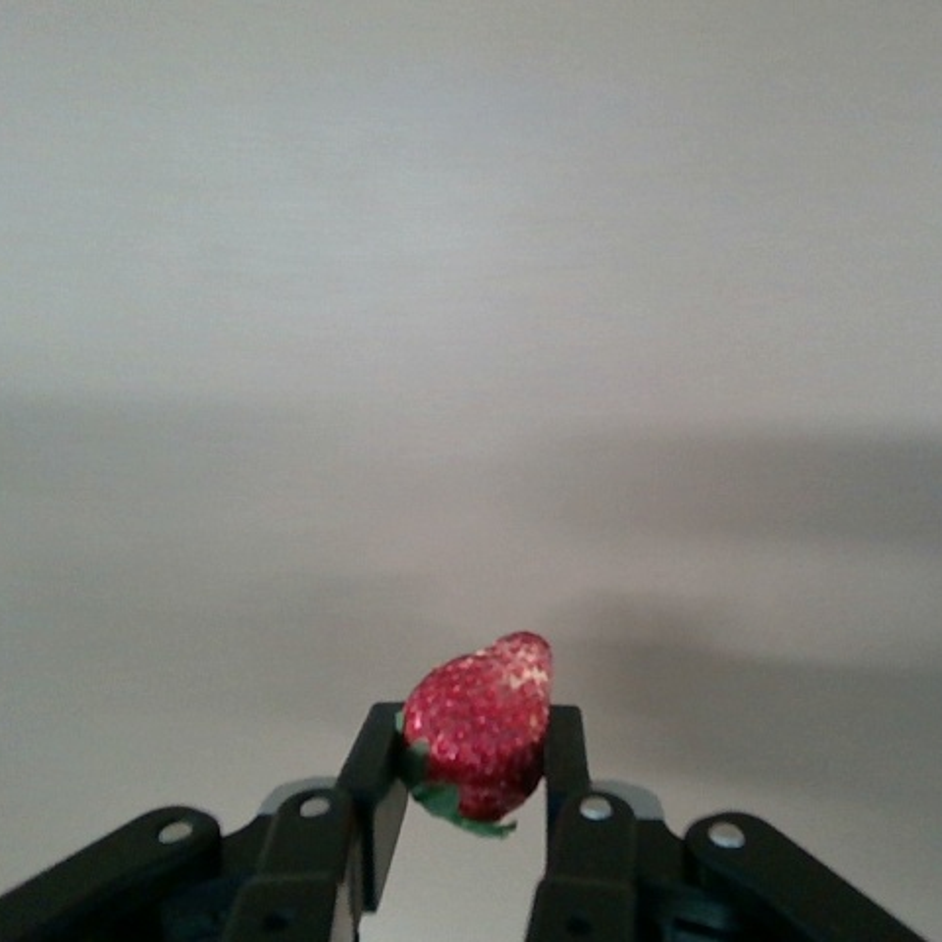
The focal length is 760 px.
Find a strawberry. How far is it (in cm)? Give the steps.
Location: (473, 721)
Endpoints: (465, 826), (479, 650)
Apparent size = sqrt((479 - 465)**2 + (826 - 650)**2) = 177 px
Actual size ~ 3.2 cm
Distance = focal length * actual size / apparent size = 760 * 3.2 / 177 = 13.7 cm
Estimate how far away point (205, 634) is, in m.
0.249
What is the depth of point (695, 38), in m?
0.193
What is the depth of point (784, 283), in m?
0.200
